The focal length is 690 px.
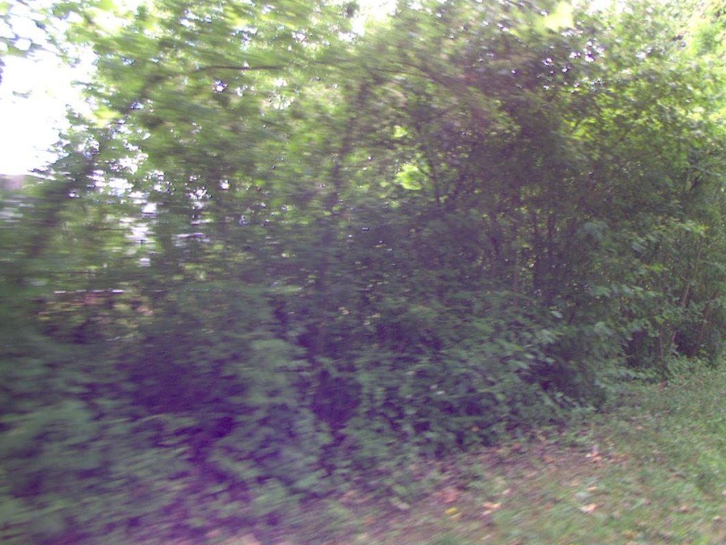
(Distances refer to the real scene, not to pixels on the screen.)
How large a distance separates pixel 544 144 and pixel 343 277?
2.02 meters

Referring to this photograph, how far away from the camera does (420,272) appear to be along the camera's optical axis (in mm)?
5456

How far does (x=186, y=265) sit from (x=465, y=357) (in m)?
2.23

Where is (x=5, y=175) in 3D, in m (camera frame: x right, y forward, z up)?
(-1.58, 2.94, 0.41)

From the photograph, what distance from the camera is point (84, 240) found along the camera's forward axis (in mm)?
3836

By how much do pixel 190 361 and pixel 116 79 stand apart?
1.92 m

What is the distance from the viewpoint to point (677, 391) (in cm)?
795

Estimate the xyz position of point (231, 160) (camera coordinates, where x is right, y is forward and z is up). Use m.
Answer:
(-0.87, 4.50, 0.71)

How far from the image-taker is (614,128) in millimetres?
6598

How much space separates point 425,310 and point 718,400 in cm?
390

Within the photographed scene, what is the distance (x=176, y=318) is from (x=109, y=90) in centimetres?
125

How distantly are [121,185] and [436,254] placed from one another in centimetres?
300

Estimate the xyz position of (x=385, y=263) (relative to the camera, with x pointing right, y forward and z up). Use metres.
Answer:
(0.17, 5.50, 0.07)

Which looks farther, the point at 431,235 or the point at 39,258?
the point at 431,235

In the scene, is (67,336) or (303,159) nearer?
(67,336)

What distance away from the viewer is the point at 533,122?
5740 mm

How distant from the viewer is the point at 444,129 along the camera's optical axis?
5720 mm

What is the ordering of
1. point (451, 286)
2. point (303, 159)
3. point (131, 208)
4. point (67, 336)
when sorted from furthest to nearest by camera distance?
point (451, 286) → point (303, 159) → point (131, 208) → point (67, 336)

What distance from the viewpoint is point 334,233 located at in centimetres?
504

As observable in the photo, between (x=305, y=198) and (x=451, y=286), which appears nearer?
(x=305, y=198)

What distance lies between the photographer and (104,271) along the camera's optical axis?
4205mm

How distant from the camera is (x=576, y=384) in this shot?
275 inches

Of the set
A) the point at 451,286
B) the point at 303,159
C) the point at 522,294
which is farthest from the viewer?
the point at 522,294
